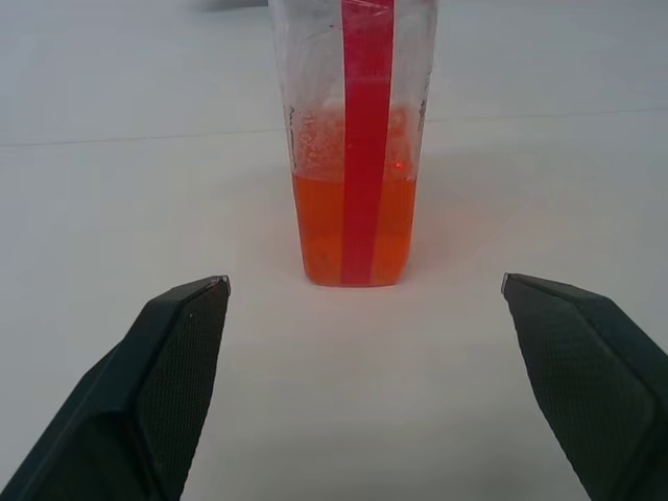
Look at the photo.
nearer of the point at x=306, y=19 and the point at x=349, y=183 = the point at x=306, y=19
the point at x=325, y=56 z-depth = 11.6 centimetres
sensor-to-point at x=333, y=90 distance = 12.1 centimetres
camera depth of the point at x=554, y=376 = 8.0 centimetres
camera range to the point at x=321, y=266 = 16.0 centimetres
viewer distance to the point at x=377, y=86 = 11.9 centimetres
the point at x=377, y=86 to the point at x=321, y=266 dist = 7.0 centimetres
